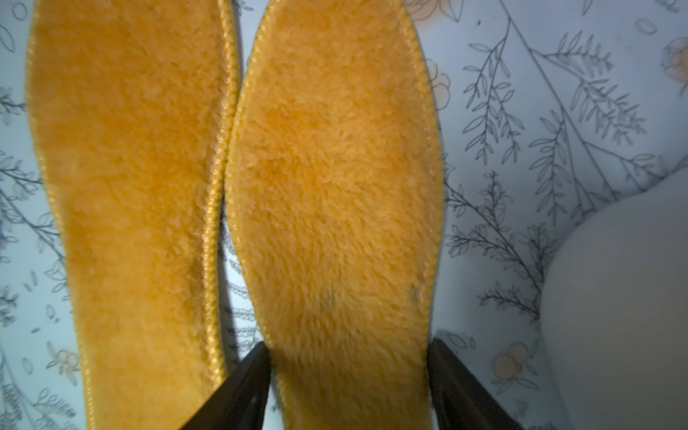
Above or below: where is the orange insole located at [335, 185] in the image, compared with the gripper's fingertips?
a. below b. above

b

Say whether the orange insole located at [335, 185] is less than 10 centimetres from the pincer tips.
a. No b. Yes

b

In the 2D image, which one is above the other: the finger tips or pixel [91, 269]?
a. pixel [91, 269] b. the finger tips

a

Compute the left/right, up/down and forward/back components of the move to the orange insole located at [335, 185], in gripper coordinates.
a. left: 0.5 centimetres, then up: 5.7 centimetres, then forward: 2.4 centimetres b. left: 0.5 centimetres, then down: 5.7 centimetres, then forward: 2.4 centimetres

a

